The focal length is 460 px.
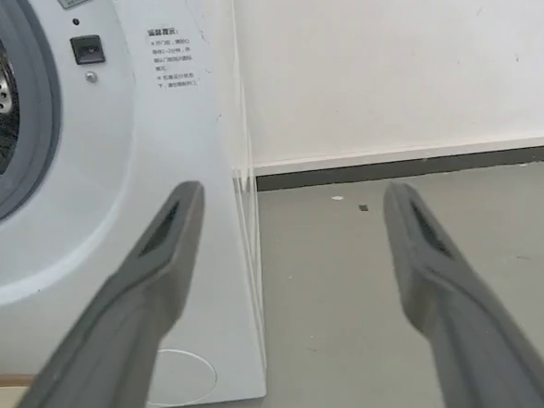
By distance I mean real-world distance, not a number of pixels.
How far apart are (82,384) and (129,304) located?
1.6cm

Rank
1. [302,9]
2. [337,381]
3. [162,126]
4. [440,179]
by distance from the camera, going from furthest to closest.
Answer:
1. [440,179]
2. [302,9]
3. [337,381]
4. [162,126]

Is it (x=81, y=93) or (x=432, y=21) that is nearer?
(x=81, y=93)

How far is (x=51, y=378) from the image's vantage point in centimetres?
6.6

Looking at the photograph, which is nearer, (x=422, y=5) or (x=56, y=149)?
(x=56, y=149)

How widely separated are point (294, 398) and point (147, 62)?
47.6 cm

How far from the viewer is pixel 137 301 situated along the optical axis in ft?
0.261

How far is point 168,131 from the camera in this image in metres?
0.374

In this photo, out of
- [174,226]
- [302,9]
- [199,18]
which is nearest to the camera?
[174,226]

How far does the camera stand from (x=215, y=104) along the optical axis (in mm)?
361

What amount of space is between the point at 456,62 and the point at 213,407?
0.745 metres

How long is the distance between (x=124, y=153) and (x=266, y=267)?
1.539ft

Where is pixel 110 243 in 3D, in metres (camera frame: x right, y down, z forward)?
(-0.152, 0.037, 0.437)

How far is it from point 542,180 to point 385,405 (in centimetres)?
63.3

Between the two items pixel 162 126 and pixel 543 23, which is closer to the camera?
pixel 162 126

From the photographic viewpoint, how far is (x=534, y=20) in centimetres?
82.4

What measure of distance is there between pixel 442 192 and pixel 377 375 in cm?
46.2

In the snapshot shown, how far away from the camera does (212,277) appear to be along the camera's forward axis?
468mm

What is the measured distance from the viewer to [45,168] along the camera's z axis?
1.355 feet

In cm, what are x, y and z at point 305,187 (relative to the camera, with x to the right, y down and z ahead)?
(7.5, -3.9, 102.3)

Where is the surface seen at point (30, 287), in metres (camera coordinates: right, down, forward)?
(-0.245, 0.084, 0.472)

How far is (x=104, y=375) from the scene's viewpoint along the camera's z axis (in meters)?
0.068

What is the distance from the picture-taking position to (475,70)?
0.878 metres
